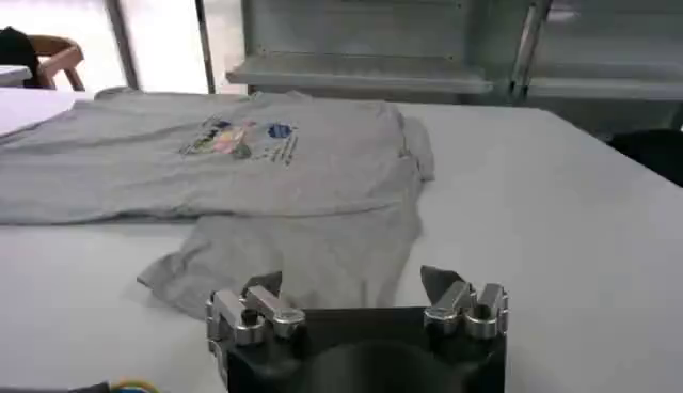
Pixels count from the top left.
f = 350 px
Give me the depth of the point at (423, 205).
36.2 centimetres
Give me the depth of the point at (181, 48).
173.7 centimetres
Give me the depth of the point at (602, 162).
47.0 centimetres
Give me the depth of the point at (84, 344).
20.8 centimetres
